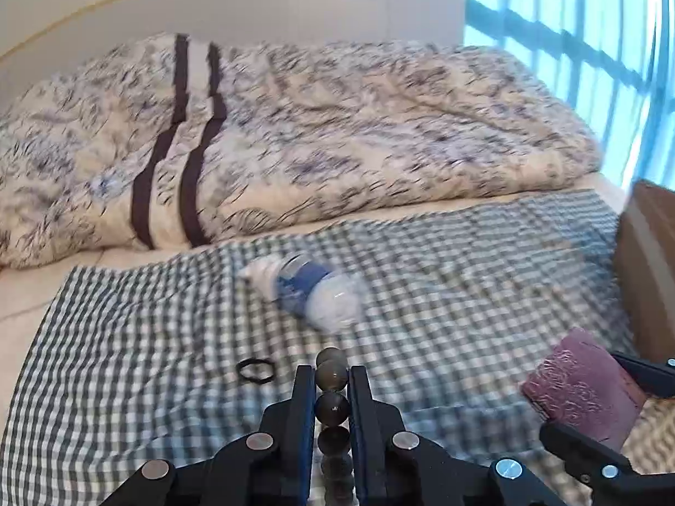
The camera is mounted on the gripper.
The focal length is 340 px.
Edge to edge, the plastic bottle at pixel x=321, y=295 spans 2.3 inches.
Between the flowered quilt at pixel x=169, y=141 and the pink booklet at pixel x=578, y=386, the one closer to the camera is the pink booklet.
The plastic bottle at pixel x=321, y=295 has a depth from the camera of 13.1 inches.
